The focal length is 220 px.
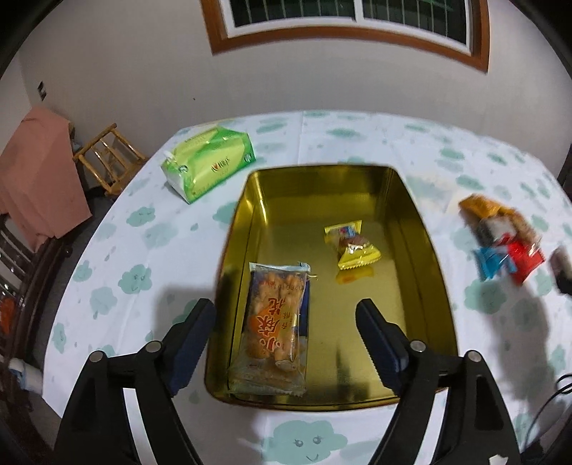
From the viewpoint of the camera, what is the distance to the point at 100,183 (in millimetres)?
980

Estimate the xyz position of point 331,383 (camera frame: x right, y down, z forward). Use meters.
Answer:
(0.037, 0.112, 0.147)

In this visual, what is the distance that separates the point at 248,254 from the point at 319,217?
92 millimetres

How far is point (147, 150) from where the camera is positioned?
1.250 metres

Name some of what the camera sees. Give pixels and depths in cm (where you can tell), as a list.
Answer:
- gold tin [422, 229]: 17.2 cm
- wooden chair [107, 157]: 107.2 cm
- small yellow wrapped snack [352, 249]: 19.8 cm
- green tissue pack [209, 163]: 29.5 cm
- pink cloth [39, 179]
- orange snack packet [275, 326]: 14.9 cm

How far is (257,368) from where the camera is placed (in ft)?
0.461

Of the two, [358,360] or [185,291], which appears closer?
[358,360]

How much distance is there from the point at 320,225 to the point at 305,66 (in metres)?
1.041

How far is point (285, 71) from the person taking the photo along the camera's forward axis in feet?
2.839

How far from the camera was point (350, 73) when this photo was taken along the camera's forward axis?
0.826 m

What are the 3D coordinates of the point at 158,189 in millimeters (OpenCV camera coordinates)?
(-235, -100, 353)

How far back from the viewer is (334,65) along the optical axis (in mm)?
809

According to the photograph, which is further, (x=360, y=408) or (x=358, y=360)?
(x=358, y=360)

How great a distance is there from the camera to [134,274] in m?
0.240

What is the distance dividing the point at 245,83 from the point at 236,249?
1.129 meters

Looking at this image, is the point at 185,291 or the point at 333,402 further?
the point at 185,291

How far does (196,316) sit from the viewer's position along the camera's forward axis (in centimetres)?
8.9

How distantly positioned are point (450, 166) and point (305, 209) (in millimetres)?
297
